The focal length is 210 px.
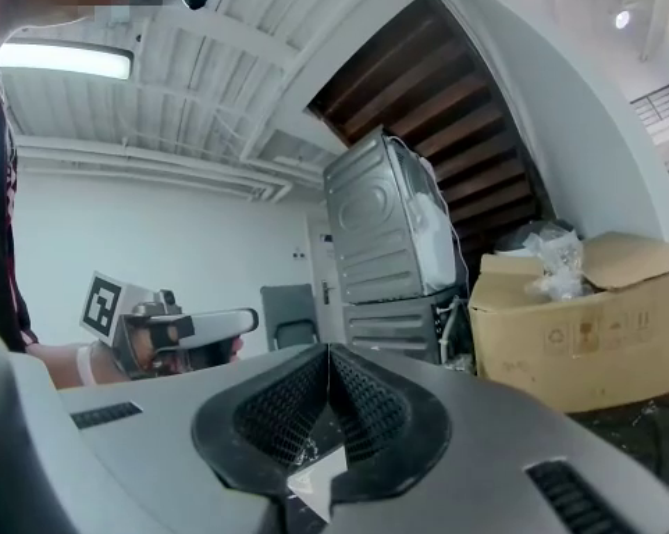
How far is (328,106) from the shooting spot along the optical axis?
142.1 cm

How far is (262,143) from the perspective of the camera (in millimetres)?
1663

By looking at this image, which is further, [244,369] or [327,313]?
[327,313]

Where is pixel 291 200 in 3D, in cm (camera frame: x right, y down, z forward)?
(-60.3, -90.7, 277.3)

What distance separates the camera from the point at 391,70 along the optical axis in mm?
1087

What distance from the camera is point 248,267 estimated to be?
2.249 meters

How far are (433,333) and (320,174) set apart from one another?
202.0cm

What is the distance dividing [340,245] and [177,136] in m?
2.007

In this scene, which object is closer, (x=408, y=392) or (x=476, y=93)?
(x=408, y=392)

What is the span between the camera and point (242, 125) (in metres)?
1.636

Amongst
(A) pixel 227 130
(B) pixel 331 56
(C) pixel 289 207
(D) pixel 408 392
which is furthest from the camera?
(C) pixel 289 207

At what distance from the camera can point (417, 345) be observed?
32.00 inches

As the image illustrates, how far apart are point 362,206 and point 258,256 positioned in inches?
66.94

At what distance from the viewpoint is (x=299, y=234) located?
2.756m

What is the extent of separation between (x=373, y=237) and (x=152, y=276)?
2031 mm

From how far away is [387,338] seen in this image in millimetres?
924

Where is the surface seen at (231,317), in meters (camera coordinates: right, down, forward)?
(-0.096, 0.049, 0.187)

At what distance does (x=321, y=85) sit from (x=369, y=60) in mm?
412

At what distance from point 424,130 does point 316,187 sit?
157.6cm

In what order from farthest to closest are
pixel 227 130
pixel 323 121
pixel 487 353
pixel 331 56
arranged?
pixel 227 130 > pixel 323 121 > pixel 331 56 > pixel 487 353

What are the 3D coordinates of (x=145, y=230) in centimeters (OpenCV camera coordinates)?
(-186.7, -30.0, 164.2)

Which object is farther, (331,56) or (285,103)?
(285,103)

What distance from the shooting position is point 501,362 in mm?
380
